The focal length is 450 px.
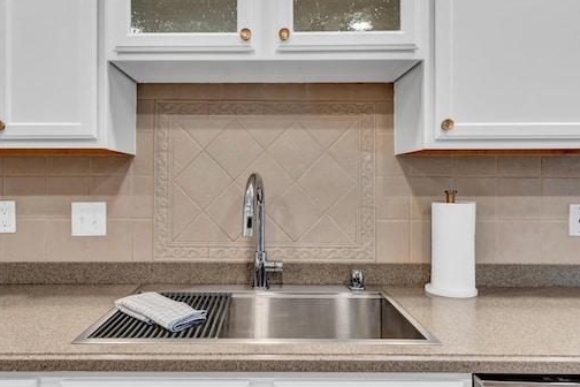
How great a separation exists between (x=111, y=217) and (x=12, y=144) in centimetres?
42

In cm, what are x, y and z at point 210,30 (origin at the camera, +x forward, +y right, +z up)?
(130, -24, 48)

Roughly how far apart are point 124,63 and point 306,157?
69 centimetres

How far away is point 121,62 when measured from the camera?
4.27ft

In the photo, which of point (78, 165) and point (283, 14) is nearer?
point (283, 14)

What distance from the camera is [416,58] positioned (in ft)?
4.31

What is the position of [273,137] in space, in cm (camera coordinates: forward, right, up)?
(161, -6, 20)

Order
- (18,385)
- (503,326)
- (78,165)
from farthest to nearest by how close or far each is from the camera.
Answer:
(78,165) > (503,326) > (18,385)

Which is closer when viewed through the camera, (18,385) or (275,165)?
(18,385)

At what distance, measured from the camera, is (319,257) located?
1.62m

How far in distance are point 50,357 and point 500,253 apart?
1.45m

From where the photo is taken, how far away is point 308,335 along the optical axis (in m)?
1.48

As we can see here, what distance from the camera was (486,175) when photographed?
164cm

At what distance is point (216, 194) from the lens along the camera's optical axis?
1.61 meters

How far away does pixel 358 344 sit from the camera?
103 cm

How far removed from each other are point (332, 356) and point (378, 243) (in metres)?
0.72

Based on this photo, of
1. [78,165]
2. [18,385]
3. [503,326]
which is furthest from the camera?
[78,165]

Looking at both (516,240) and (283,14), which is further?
(516,240)

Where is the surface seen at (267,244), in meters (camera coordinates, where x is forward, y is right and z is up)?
(1.62, -0.08, -0.18)

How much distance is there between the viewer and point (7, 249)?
1.56 meters

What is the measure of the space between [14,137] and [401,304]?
1245mm

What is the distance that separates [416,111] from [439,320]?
619mm

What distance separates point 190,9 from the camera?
1300mm
